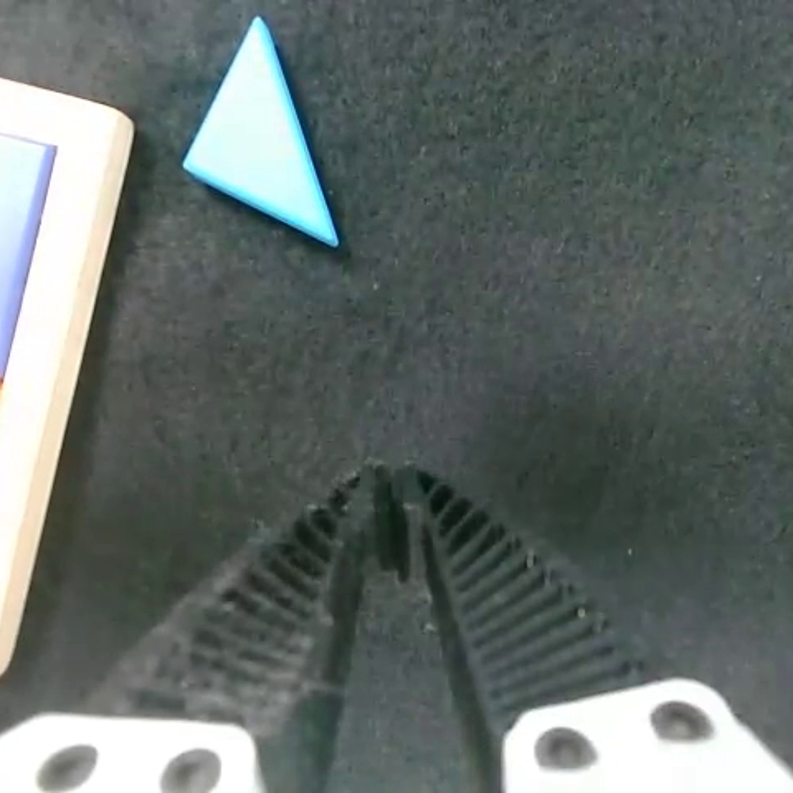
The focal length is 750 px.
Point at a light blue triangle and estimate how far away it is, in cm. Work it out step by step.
Location: (265, 144)
Edges: (186, 169), (303, 129)
Size in the image = sqrt((303 - 186)**2 + (169 - 129)**2) = 124 px
Real size ~ 2.5 cm
Distance from the camera = focal length * real size / size in the image = 750 * 2.5 / 124 = 15.1 cm
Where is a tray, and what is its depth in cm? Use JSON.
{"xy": [47, 329], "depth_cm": 15.3}
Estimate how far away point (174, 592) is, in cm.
16.0
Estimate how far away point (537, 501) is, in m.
0.160
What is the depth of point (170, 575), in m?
0.160
